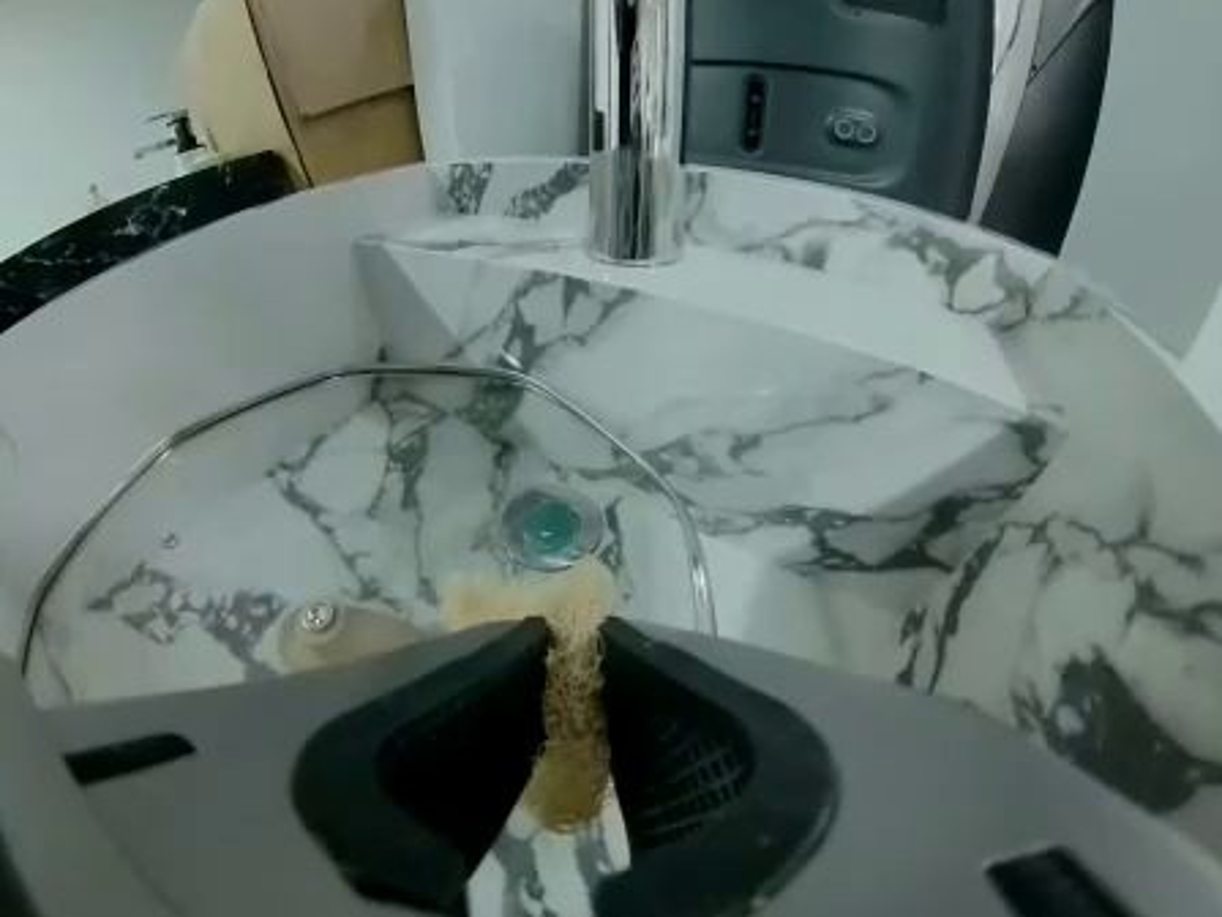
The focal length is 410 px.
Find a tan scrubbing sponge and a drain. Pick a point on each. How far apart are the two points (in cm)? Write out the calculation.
Tan scrubbing sponge: at (571, 779), depth: about 9.6 cm
Drain: at (552, 525), depth: about 22.8 cm
Gap in the image plane: about 4.4 cm
Depth gap = 22.8 - 9.6 = 13.2 cm
Total distance = sqrt(gap in the image plane^2 + depth gap^2) = sqrt(4.4^2 + 13.2^2) = 13.9 cm
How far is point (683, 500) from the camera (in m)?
0.214
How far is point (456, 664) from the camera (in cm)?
7.8
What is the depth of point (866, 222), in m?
0.158
